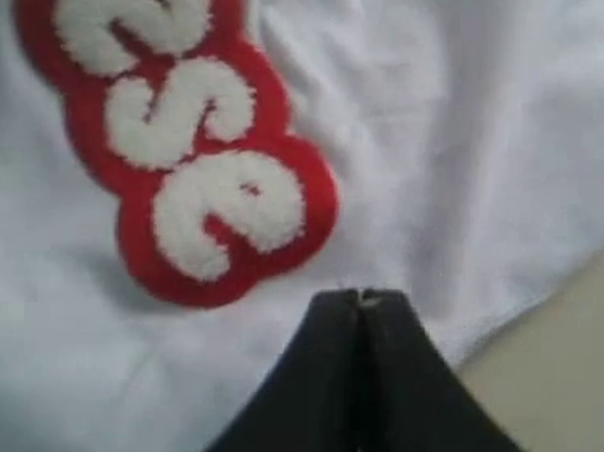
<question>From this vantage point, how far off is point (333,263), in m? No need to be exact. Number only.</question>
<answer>0.25</answer>
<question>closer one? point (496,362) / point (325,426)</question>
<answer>point (325,426)</answer>
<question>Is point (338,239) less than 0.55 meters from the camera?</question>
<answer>Yes.</answer>
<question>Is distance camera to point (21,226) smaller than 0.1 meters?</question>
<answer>No.</answer>
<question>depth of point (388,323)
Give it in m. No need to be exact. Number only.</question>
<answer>0.10</answer>
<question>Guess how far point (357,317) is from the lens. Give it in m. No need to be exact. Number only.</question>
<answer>0.11</answer>
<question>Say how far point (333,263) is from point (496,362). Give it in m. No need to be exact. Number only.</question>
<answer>0.07</answer>
